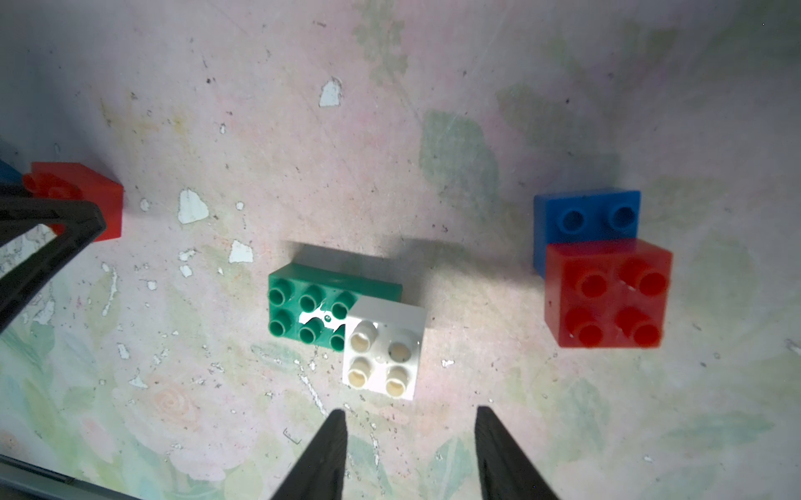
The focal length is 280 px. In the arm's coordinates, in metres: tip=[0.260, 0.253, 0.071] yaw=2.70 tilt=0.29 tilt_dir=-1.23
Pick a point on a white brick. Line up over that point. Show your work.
White brick: at (384, 347)
Spot straight below the gripper: (411, 383)
Gap right in the image ≈ -0.011 m
Gap up in the image ≈ 0.012 m
Image right, in the arm's axes = (cos(yaw), sin(yaw)) = (cos(2.70), sin(2.70)) = (-0.904, 0.427)
Image up, in the arm's axes = (-sin(yaw), cos(yaw)) = (-0.427, -0.904)
Move = gap right × image right + gap up × image up = -0.011 × (-0.904, 0.427) + 0.012 × (-0.427, -0.904) = (0.005, -0.016) m
Goal = tip + move = (0.260, 0.253) + (0.005, -0.016) = (0.265, 0.237) m
Distance to move = √(0.005² + (-0.016)²) = 0.017 m
Lined up to begin with (within 0.02 m)? 0.017 < 0.02, so yes
